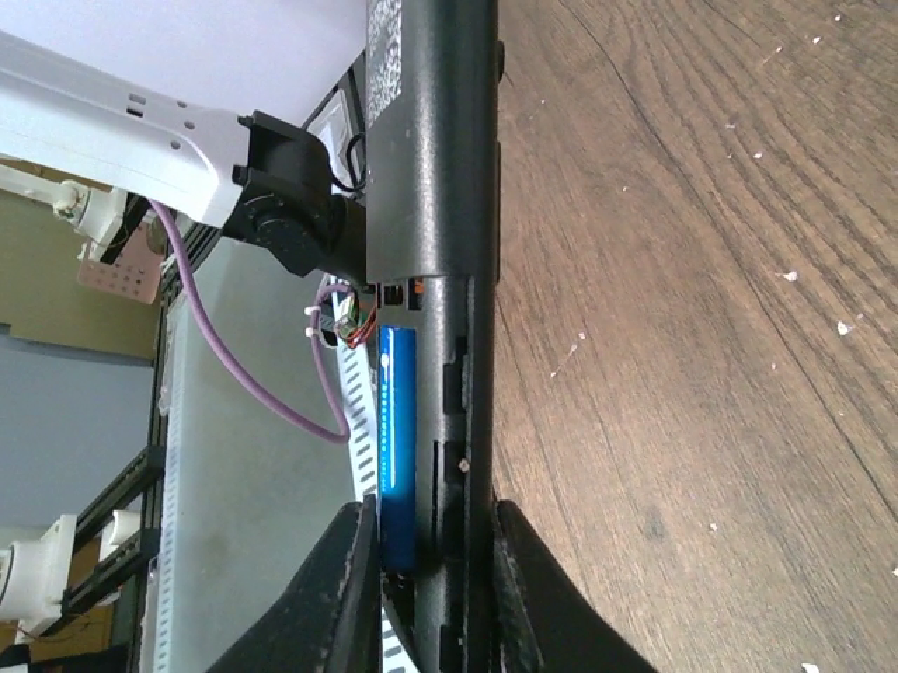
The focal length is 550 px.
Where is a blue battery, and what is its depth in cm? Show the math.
Location: (397, 426)
Endpoints: (397, 328), (397, 571)
Size in the image = 571 − 328 = 243 px
Actual size ≈ 3.9 cm
Distance from the camera = focal length × actual size ÷ size in the image = 550 × 3.9 ÷ 243 = 8.8 cm
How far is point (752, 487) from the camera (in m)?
0.239
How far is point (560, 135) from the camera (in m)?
0.375
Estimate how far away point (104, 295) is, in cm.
341.2
